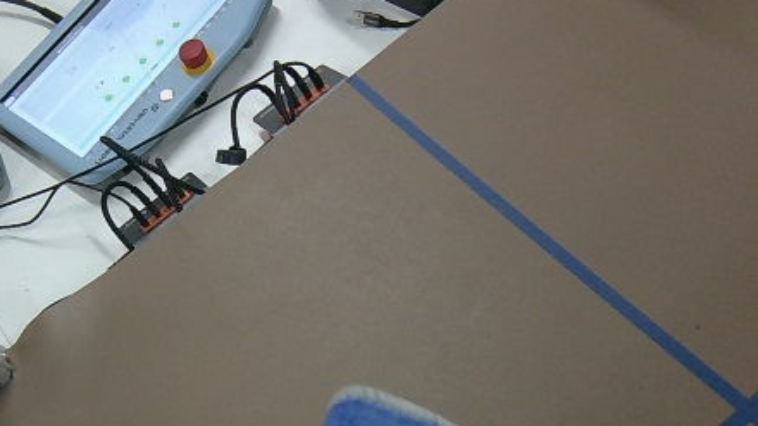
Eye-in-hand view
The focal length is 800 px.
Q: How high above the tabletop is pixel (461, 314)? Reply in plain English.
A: It's 0.0 centimeters up.
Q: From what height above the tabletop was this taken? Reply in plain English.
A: The camera is at 51.3 centimeters.
